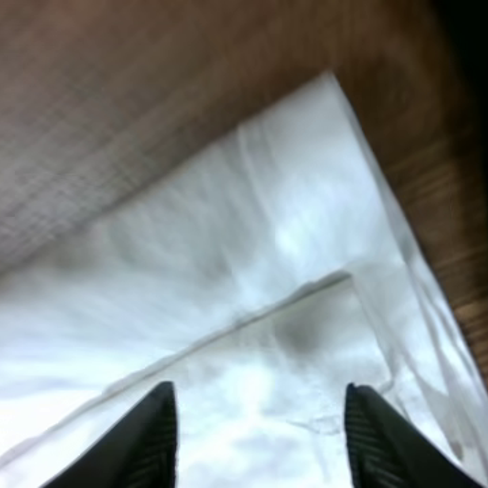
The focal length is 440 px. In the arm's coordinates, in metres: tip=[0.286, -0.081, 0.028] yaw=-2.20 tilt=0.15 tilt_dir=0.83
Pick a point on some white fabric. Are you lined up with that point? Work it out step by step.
White fabric: at (246, 289)
Spot straight below the gripper: (289, 317)
Gap right in the picture ≈ -0.011 m
Gap up in the picture ≈ 0.010 m
Picture right, in the arm's axes = (cos(yaw), sin(yaw)) = (cos(-2.20), sin(-2.20)) = (-0.589, -0.808)
Picture up, in the arm's axes = (-sin(yaw), cos(yaw)) = (0.808, -0.589)
Move = gap right × picture right + gap up × picture up = -0.011 × (-0.589, -0.808) + 0.010 × (0.808, -0.589) = (0.015, 0.003) m
New position = tip + move = (0.286, -0.081) + (0.015, 0.003) = (0.301, -0.078) m
Distance to move = √(0.015² + 0.003²) = 0.015 m
Lined up (within 0.02 m)? 0.015 < 0.02, so yes
